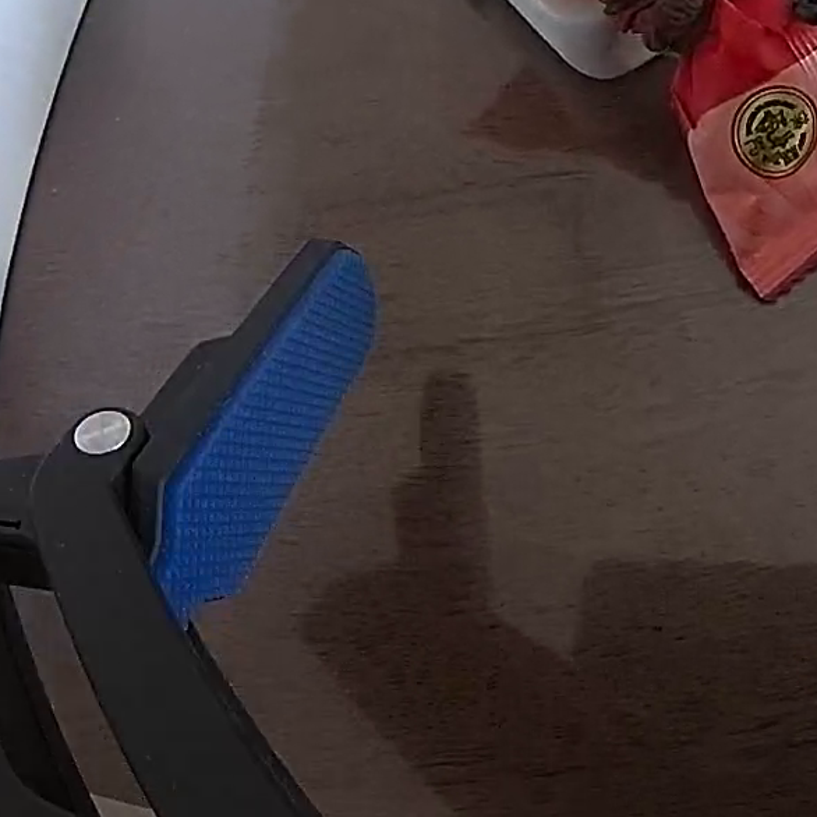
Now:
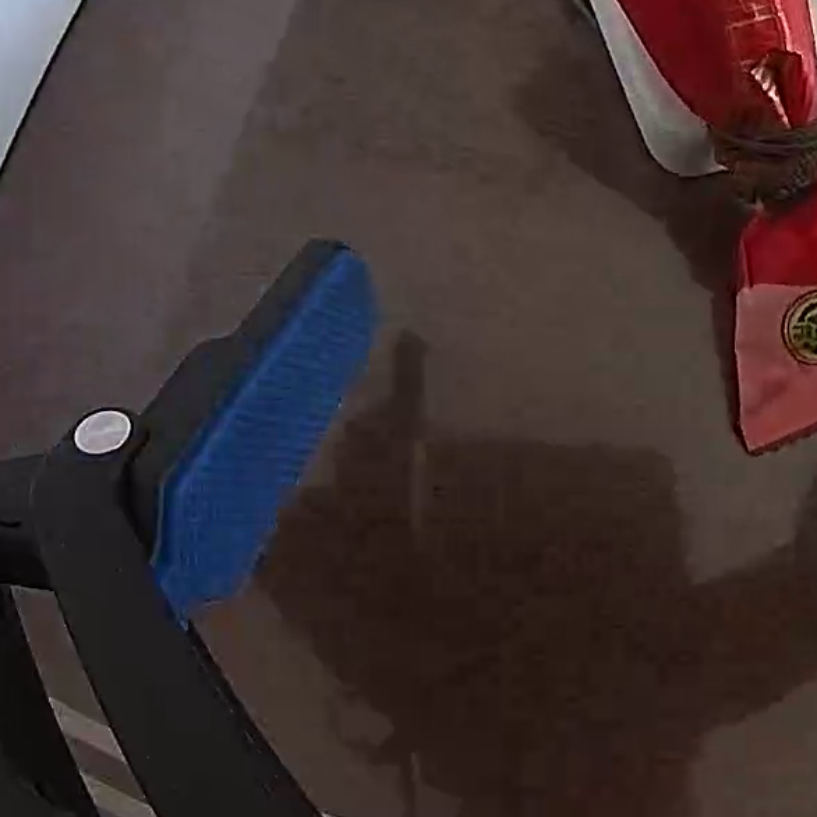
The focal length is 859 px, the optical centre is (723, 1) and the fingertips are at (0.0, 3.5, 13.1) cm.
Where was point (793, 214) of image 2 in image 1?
[704, 41]
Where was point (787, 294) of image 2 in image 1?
[724, 114]
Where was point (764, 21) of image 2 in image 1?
out of view
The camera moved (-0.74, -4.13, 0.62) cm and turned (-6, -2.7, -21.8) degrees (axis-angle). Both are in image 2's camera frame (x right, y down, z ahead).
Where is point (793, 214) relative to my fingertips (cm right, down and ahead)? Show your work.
In image 1: (704, 41)
Lens distortion: small
Without the rotation = (704, 41) rotated by (6, 2.7, 21.8) degrees = (747, -49)
Parallax in y = -49 - 214 = -263 px
Pixels from centre = -49 - 1 = -50 px
Depth = (focal length * move down - pixels from centre * move ahead) / parallax = (859 * (-4.13) - (-50) * 0.62) / (-263) = (-3547.67 - (-31)) / (-263) = -3516.67 / (-263) = 13.4 cm
Right of the camera = (x - centre x) * depth / focal length = (793 - 723) * 13.4 / 859 = 1.1 cm
Down from the camera = (y - centre y) * depth / focal length = (214 - 1) * 13.4 / 859 = 3.3 cm
Offset = (right, down, depth) - fingertips = (1.1, 3.3, 13.4) - (0.0, 3.5, 13.1) = (1.1, -0.2, 0.3) cm
Would closing now pinch that exact spot? yes
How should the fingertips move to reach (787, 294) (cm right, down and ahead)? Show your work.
In image 1: (724, 114)
Lens distortion: small
Without the rotation = (724, 114) rotated by (6, 2.7, 21.8) degrees = (739, 25)
Parallax in y = 25 - 294 = -269 px
Pixels from centre = 25 - 1 = 24 px
Depth = (focal length * move down - pixels from centre * move ahead) / parallax = (859 * (-4.13) - 24 * 0.62) / (-269) = (-3547.67 - 14.88) / (-269) = -3562.55 / (-269) = 13.2 cm
Right of the camera: about 1.0 cm
Down from the camera: about 4.7 cm
Offset = (right, down, depth) - fingertips = (1.0, 4.7, 13.2) - (0.0, 3.5, 13.1) = (1.0, 1.2, 0.1) cm
Would closing now pinch that exact spot? maybe
